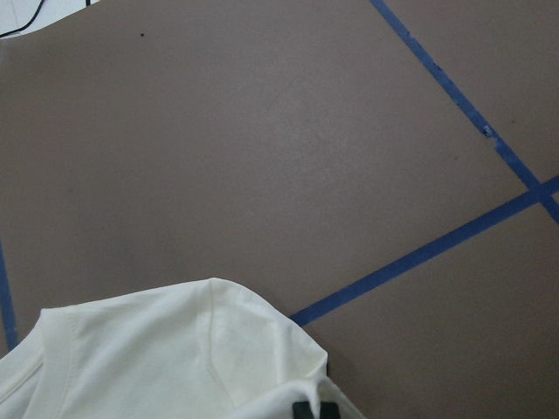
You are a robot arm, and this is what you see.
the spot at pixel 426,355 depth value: 25.9 cm
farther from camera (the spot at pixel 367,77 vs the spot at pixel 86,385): the spot at pixel 367,77
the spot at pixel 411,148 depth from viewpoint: 31.6 cm
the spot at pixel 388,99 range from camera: 33.6 cm
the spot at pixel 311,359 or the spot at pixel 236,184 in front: the spot at pixel 311,359
